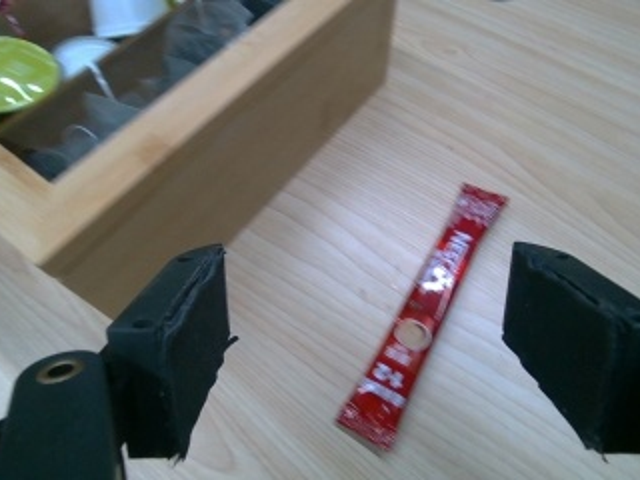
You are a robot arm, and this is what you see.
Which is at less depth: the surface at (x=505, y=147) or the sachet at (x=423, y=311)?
The sachet at (x=423, y=311)
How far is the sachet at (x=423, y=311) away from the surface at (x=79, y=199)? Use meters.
0.156 meters
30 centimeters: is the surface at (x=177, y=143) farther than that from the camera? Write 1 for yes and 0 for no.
0
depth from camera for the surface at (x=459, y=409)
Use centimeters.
20.2 centimeters
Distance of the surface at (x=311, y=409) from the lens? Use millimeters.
204 millimeters
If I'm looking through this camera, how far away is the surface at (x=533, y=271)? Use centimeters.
8.4 centimeters
